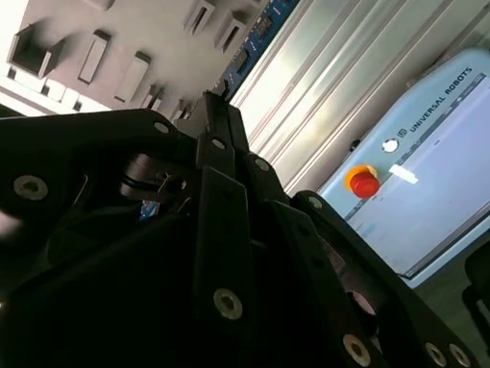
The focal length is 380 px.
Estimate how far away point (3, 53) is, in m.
0.414
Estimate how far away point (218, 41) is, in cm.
37.5
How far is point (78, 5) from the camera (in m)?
0.378
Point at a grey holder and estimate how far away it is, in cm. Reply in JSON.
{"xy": [38, 61], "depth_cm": 39.7}
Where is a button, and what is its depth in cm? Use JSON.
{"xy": [365, 184], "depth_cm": 41.2}
